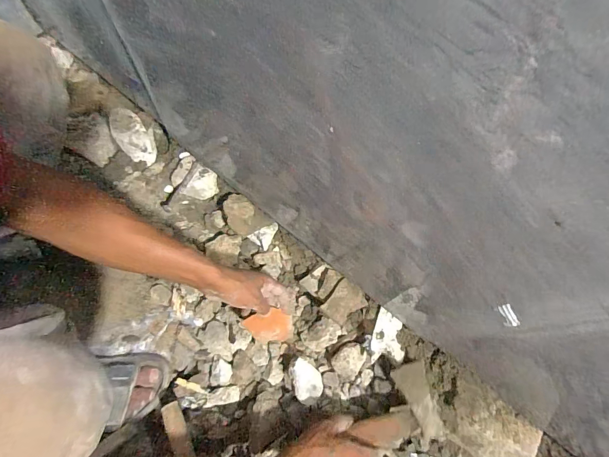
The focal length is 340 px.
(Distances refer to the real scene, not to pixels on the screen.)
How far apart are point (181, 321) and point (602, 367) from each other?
0.719 meters

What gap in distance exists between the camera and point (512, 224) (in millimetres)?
238

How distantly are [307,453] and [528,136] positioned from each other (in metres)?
0.431

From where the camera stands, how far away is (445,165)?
0.239m

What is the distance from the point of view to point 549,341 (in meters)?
0.569

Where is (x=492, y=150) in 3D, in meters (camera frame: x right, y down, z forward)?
(0.113, -0.047, 0.204)

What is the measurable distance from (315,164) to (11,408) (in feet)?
1.924

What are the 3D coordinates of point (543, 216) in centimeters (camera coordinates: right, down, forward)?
(15.2, -0.7, 21.6)

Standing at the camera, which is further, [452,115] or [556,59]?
[452,115]

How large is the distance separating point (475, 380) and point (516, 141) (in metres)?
0.457

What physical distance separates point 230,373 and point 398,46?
53.9cm

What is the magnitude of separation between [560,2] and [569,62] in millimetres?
25

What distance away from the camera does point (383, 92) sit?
234 mm

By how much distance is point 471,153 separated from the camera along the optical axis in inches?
8.53

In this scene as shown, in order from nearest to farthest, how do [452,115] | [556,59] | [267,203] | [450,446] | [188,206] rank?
[556,59] → [452,115] → [450,446] → [188,206] → [267,203]

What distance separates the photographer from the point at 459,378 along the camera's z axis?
0.527 m

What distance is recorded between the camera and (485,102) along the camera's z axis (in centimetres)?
18.4

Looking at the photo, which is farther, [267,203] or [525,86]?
[267,203]

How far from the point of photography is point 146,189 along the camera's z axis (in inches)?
25.72

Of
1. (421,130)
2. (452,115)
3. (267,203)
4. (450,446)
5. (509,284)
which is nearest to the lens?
(452,115)

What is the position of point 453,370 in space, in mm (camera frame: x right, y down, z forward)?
(234, 224, 533)

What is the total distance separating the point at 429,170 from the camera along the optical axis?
0.830 feet

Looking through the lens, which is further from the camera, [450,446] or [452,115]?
[450,446]
